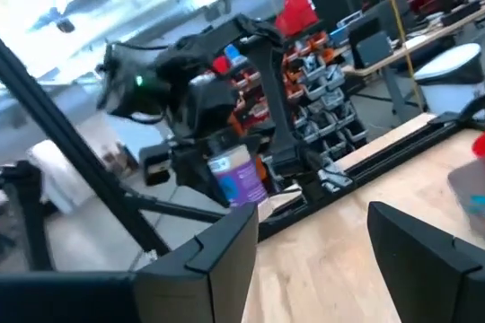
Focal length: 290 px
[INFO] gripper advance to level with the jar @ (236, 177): 8 inches.
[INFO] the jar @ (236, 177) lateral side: Left.
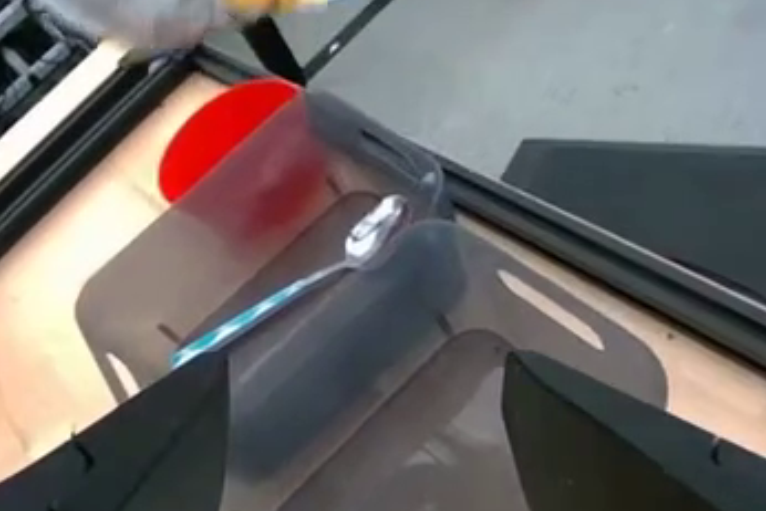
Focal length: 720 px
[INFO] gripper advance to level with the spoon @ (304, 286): 12 inches.
